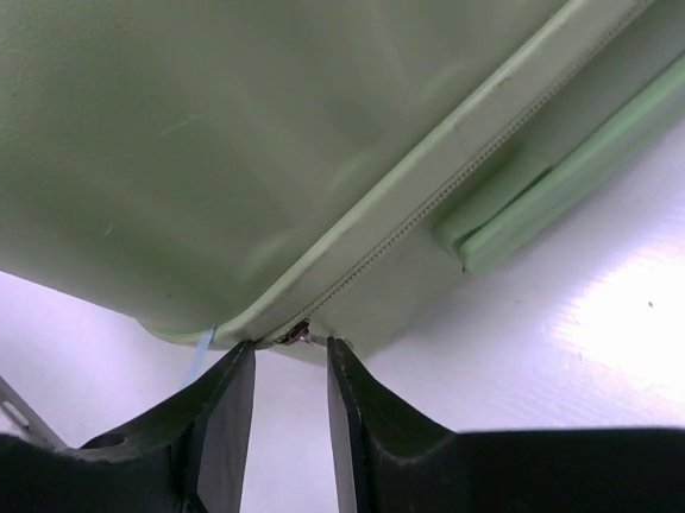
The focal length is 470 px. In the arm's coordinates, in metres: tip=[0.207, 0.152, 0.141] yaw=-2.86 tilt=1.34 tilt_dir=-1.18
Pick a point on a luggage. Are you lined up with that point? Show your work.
Luggage: at (255, 169)
Where the gripper would land, going straight down: (290, 349)
Offset right in the image ≈ 0.020 m (measured in the arm's xy plane; from this camera angle, the point appears left of the landing spot)
Offset up in the image ≈ 0.025 m
Image right, in the arm's axes = (cos(yaw), sin(yaw)) = (cos(-2.86), sin(-2.86)) = (-0.961, -0.278)
Image up, in the arm's axes = (-sin(yaw), cos(yaw)) = (0.278, -0.961)
Move = offset right × image right + offset up × image up = 0.020 × (-0.961, -0.278) + 0.025 × (0.278, -0.961) = (-0.012, -0.030) m
New position = tip + move = (0.207, 0.152) + (-0.012, -0.030) = (0.195, 0.122) m
Distance to move = √((-0.012)² + (-0.030)²) = 0.032 m
Lined up (within 0.02 m)? 0.032 ≥ 0.02, so no
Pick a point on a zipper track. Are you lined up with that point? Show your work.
Zipper track: at (278, 335)
Where the gripper would land, going straight down: (290, 349)
Offset right in the image ≈ 0.000 m
Offset up in the image ≈ 0.003 m
Image right, in the arm's axes = (cos(yaw), sin(yaw)) = (cos(-2.86), sin(-2.86)) = (-0.961, -0.278)
Image up, in the arm's axes = (-sin(yaw), cos(yaw)) = (0.278, -0.961)
Move = offset right × image right + offset up × image up = 0.000 × (-0.961, -0.278) + 0.003 × (0.278, -0.961) = (0.001, -0.003) m
New position = tip + move = (0.207, 0.152) + (0.001, -0.003) = (0.208, 0.149) m
Distance to move = √(0.001² + (-0.003)²) = 0.003 m
Lined up (within 0.02 m)? 0.003 < 0.02, so yes
